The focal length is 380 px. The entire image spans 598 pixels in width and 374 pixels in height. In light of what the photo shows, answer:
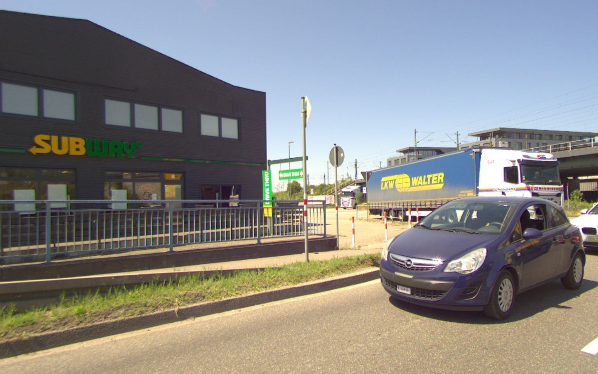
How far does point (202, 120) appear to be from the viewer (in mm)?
18943

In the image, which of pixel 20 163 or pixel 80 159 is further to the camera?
pixel 80 159

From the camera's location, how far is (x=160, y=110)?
56.8 ft

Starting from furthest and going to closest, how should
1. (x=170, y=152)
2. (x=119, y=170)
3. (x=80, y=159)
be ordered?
(x=170, y=152), (x=119, y=170), (x=80, y=159)

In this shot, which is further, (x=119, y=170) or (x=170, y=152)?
(x=170, y=152)

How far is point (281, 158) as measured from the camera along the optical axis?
16.8m

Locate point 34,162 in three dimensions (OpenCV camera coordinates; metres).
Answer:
(-9.47, -0.83, 13.86)

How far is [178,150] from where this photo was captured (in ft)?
58.4

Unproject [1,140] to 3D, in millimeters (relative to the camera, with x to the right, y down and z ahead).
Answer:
(-10151, -1513, 13234)

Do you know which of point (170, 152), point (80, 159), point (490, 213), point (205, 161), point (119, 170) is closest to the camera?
point (490, 213)

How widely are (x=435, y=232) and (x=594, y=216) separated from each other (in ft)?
24.7

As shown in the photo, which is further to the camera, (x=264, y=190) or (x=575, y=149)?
(x=575, y=149)

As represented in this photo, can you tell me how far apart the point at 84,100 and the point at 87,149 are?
1884 millimetres

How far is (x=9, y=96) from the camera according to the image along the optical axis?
13.5 m

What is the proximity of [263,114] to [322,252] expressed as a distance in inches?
510

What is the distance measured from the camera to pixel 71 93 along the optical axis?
15.1 meters

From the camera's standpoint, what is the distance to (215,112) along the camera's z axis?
19259 mm

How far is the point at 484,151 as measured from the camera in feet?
65.7

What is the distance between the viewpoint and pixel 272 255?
941 centimetres

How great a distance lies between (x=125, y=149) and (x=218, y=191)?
7790 millimetres

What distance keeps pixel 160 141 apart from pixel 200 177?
2.46 m

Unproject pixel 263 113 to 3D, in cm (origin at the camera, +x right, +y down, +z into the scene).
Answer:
(-195, -394, 2144)

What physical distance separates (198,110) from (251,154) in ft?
12.1
